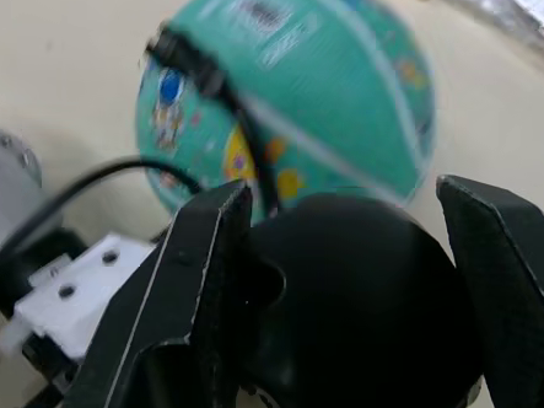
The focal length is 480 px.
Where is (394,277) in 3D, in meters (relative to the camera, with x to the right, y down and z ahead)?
(0.020, 0.012, 0.080)

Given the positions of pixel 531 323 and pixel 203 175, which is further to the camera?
pixel 203 175

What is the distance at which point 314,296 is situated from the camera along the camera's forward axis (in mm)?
76

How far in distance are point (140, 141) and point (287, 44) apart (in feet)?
0.310

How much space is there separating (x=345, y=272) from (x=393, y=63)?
17.4 centimetres

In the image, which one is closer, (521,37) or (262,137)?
(262,137)

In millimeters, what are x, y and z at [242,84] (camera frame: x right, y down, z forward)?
(-13, -53, 210)

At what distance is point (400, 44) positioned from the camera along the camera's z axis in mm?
235

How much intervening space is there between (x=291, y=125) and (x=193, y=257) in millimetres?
150

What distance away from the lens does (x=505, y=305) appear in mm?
69

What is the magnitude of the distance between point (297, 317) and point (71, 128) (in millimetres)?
322

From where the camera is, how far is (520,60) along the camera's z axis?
0.489 metres

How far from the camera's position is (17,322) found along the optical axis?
0.227 m

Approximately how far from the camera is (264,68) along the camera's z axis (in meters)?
0.211

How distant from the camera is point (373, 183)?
0.231 meters

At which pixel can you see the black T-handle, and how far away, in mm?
[353, 334], 74 mm

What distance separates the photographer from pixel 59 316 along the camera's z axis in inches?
7.40
